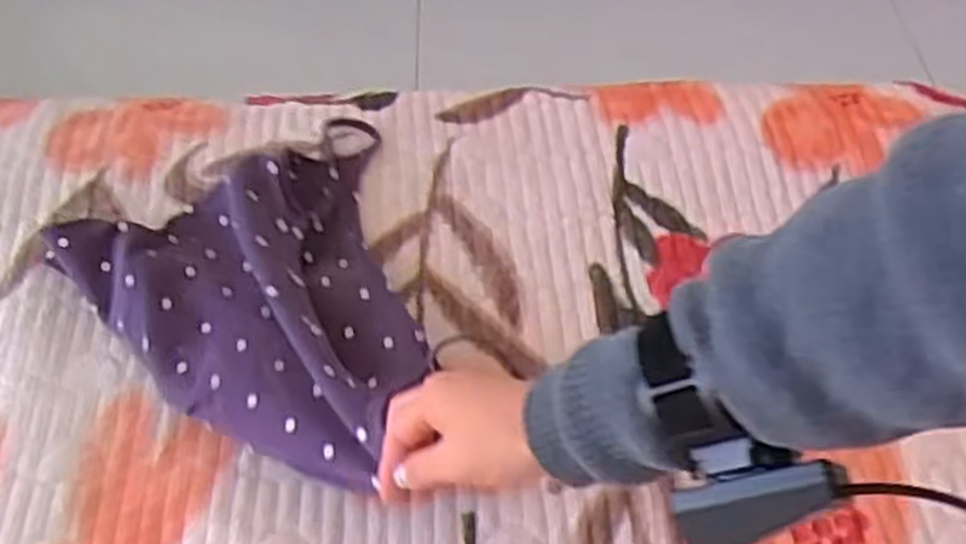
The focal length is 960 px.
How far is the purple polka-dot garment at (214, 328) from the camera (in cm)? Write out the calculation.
Edge pixels: (242, 158), (367, 492)
Actual size ≈ 23.8 cm
Size in the image = sqrt((367 - 242)^2 + (492 - 158)^2) = 357 px
Distance = focal length * actual size / size in the image = 960 * 23.8 / 357 = 64.0 cm
